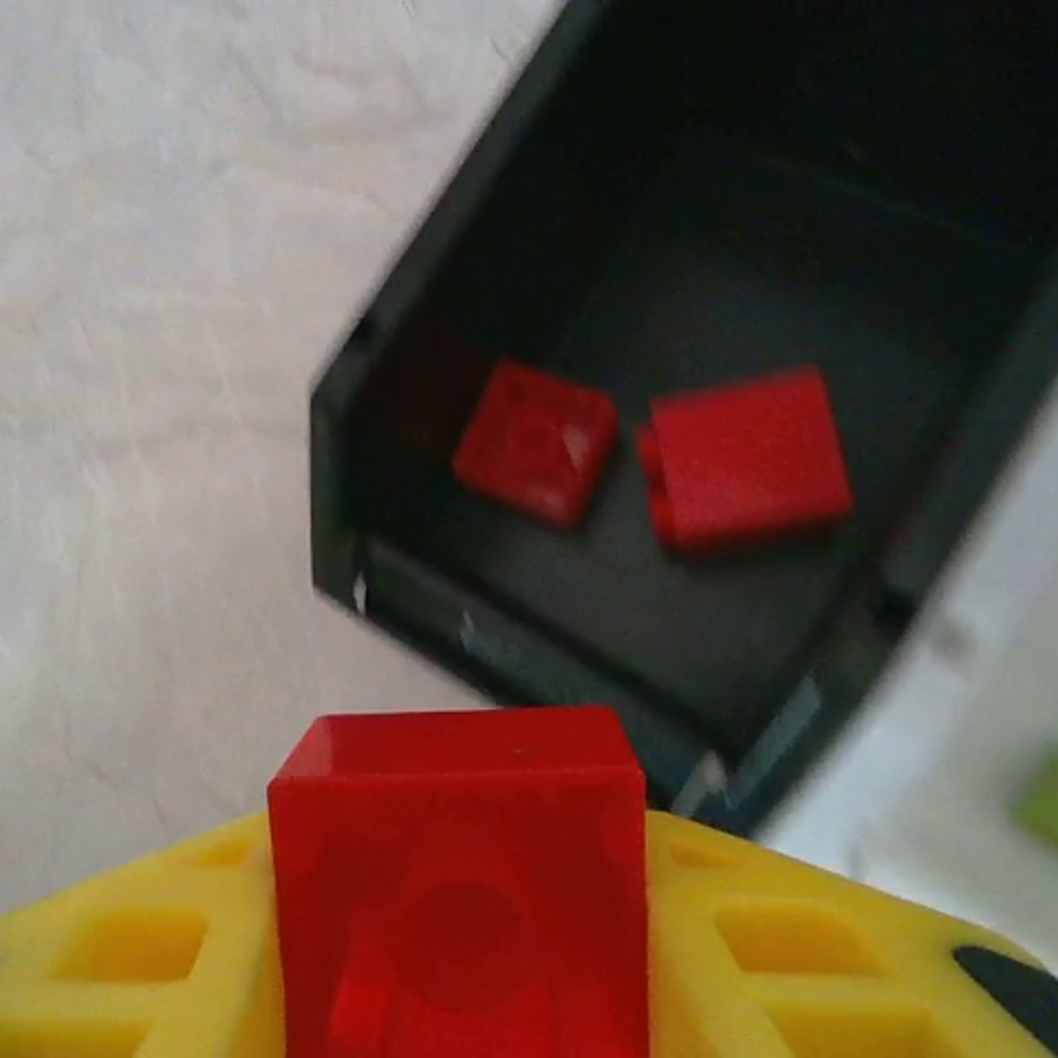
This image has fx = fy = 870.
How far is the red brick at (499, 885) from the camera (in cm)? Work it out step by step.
Real size ≈ 3.0 cm
Edge pixels: (277, 892), (647, 881)
Size in pixels = sqrt((647 - 277)^2 + (892 - 881)^2) = 370 px
Distance from the camera = focal length * real size / size in pixels = 870 * 3.0 / 370 = 7.1 cm
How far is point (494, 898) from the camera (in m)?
0.070
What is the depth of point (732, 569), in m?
0.221
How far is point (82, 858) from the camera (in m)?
0.261
